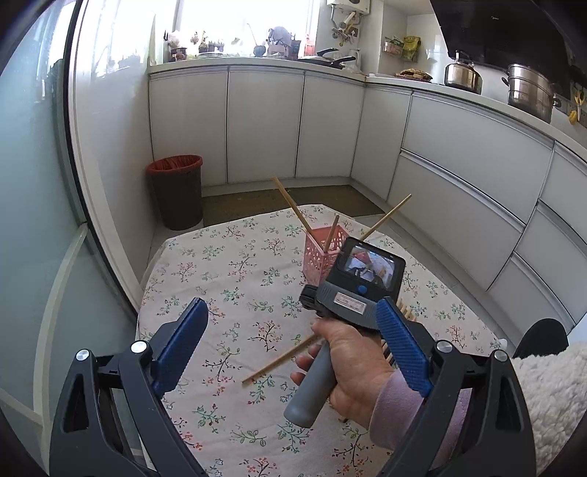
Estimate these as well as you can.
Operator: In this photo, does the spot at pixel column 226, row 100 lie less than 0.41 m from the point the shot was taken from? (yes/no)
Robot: No.
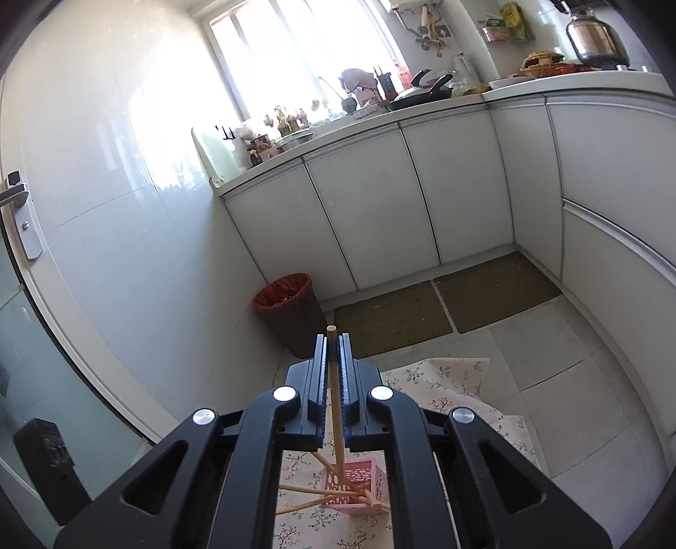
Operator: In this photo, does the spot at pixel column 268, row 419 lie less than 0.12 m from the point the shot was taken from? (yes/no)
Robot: Yes.
